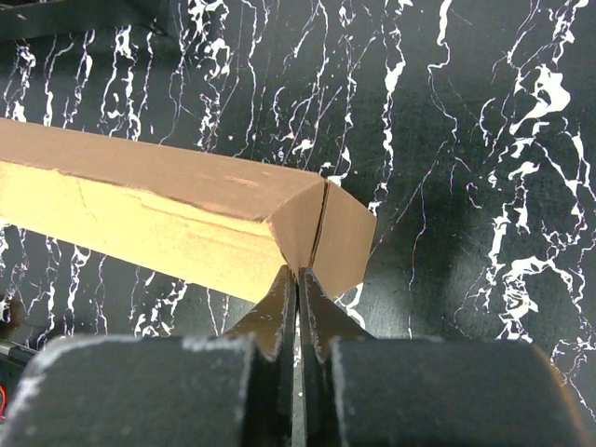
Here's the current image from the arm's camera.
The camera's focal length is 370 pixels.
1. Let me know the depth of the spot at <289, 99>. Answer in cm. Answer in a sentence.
From the viewpoint of this photo, the spot at <289, 99> is 35.8 cm away.
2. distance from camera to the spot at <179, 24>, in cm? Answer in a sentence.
Along the camera's viewing axis, the spot at <179, 24> is 40.3 cm out.
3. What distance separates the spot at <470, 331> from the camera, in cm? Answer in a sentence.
The range from the camera to the spot at <470, 331> is 29.9 cm.
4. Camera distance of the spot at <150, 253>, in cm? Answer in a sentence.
From the viewpoint of this photo, the spot at <150, 253> is 19.4 cm away.
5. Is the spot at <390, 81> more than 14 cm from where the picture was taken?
yes
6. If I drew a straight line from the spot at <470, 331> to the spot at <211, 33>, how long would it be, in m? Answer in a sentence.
The estimated distance from the spot at <211, 33> to the spot at <470, 331> is 0.388 m.
